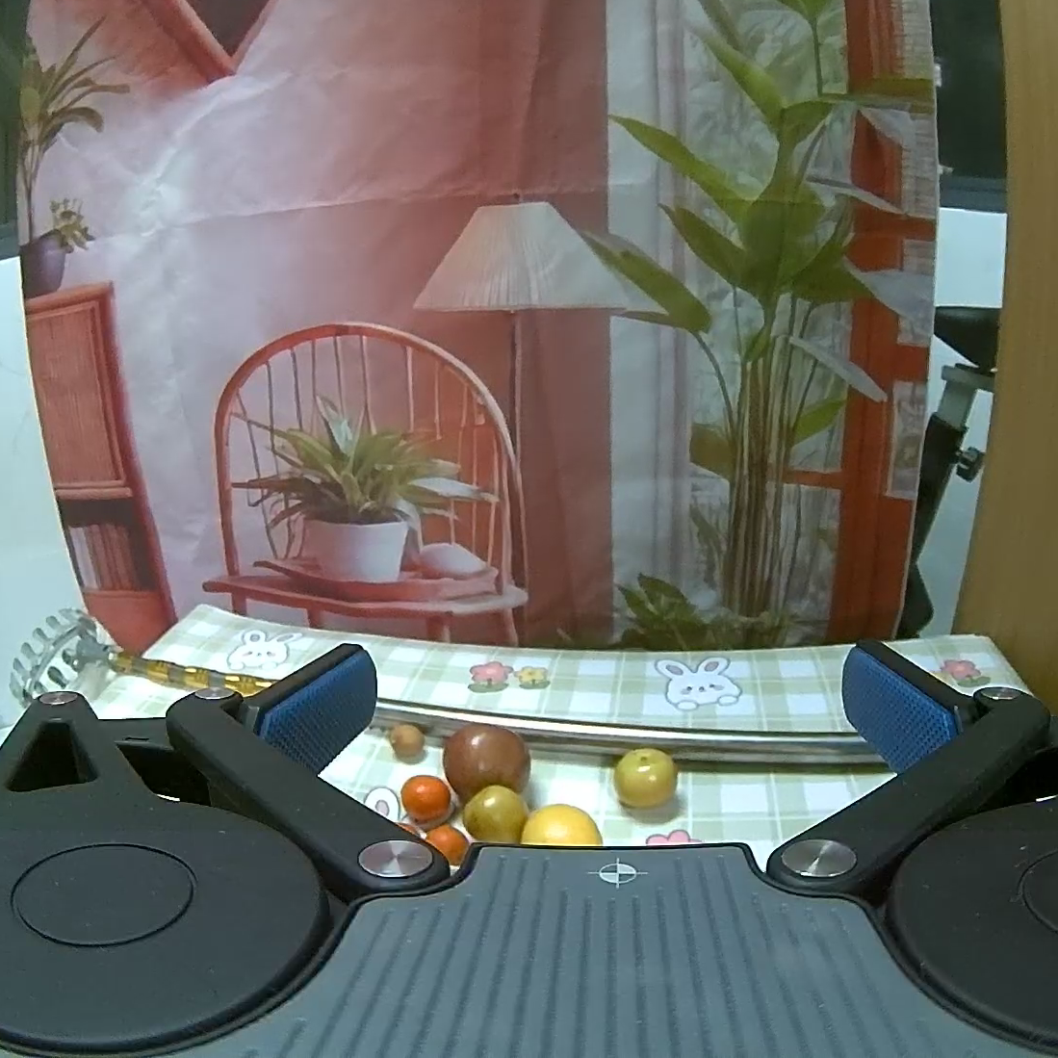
Q1. From the camera's view, the lone yellow fruit at pixel (645,777) is on which side of the small orange fruit at pixel (428,799): left or right?
[a] right
[b] left
A1. a

Q2. For someone opposite the camera, to bring the lone yellow fruit at pixel (645,777) closer to the dark red round fruit at pixel (486,758), should I say move it to your right or left?
[a] right
[b] left
A2. a

